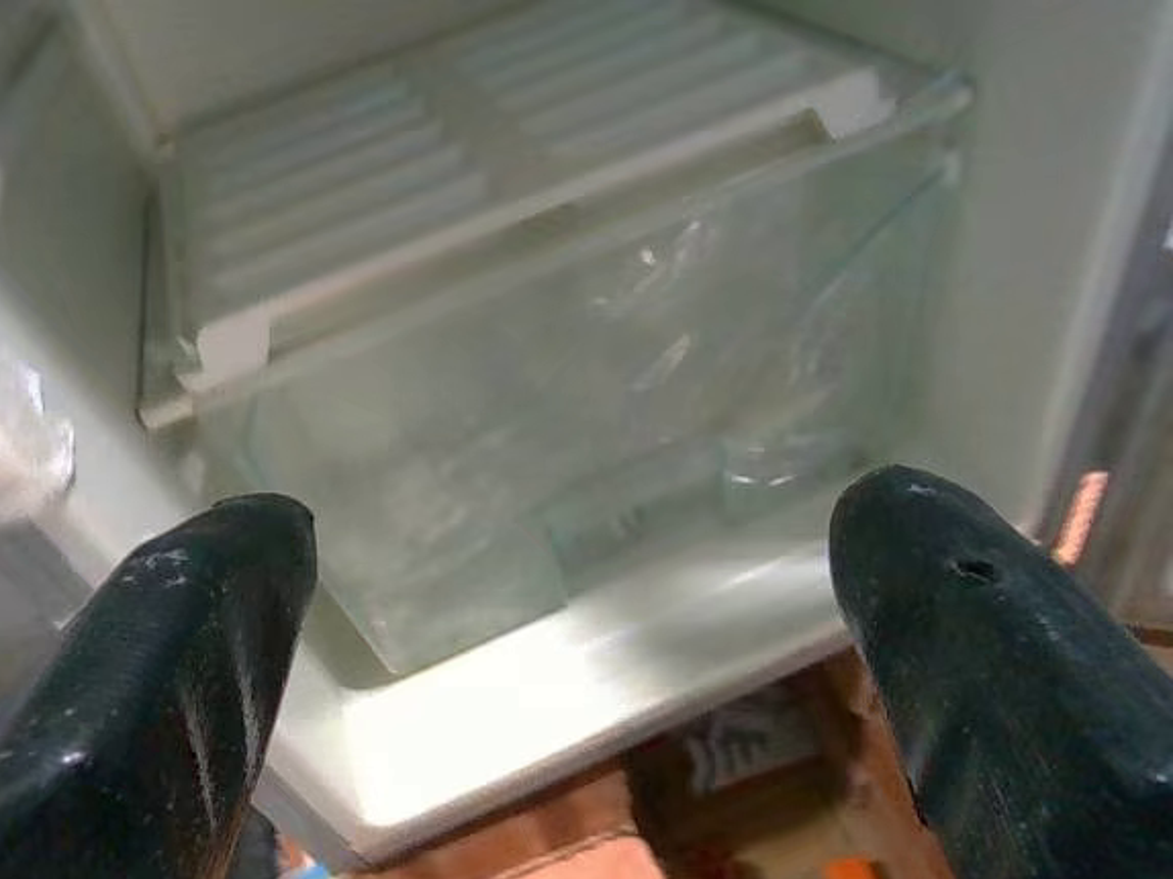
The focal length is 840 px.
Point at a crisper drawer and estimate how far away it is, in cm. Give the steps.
Pixel: (603, 366)
Endpoints: (198, 440), (949, 162)
Apparent span = sqrt((949 - 198)**2 + (440 - 162)**2) = 801 px
Real span ~ 35.4 cm
Distance = focal length * real span / apparent span = 840 * 35.4 / 801 = 37.1 cm
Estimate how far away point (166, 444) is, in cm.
33.1
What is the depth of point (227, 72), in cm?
48.7
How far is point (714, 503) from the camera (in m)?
0.490
